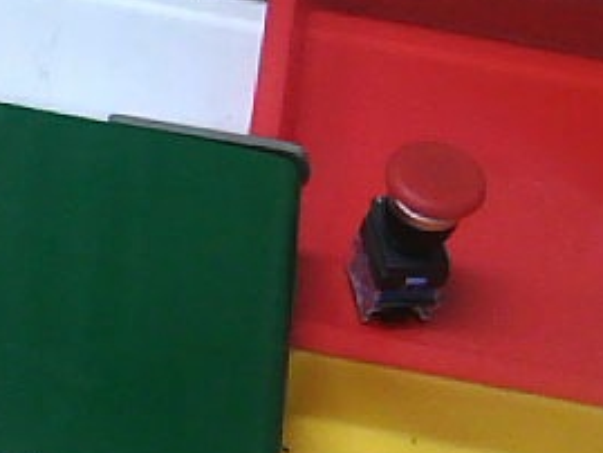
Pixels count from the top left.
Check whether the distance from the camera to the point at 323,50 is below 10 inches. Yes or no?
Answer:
no
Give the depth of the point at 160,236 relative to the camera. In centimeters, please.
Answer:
39 centimeters
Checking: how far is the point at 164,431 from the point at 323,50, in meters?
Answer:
0.28 meters
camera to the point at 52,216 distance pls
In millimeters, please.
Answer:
386 millimeters
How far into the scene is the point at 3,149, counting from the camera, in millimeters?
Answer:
400 millimeters
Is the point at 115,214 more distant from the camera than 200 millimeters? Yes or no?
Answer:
yes
